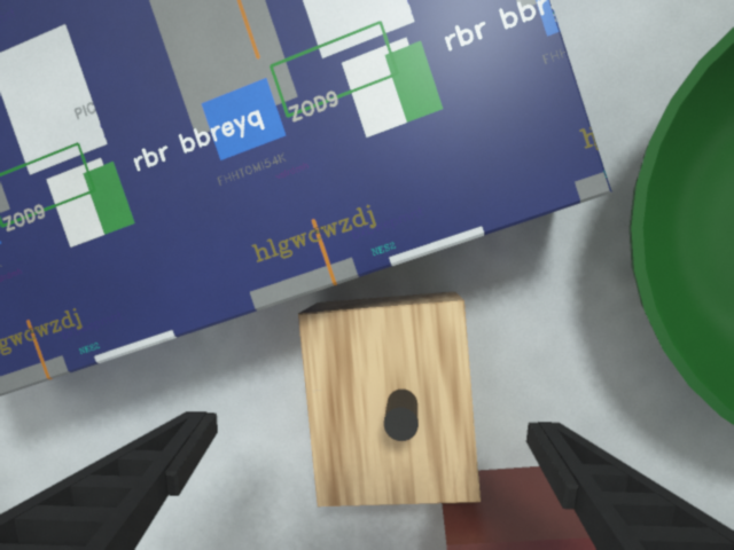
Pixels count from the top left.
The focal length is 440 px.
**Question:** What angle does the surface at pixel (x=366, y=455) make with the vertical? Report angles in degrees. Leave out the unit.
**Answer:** 90

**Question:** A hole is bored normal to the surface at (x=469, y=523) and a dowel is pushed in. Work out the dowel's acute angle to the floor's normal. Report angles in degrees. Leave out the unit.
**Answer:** 90

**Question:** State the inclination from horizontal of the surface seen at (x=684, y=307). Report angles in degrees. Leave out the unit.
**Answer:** 38

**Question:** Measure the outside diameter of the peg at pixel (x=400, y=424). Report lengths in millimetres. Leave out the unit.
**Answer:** 10

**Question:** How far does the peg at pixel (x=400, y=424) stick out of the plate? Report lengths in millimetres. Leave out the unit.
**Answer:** 16

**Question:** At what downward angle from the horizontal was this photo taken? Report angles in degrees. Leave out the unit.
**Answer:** 83

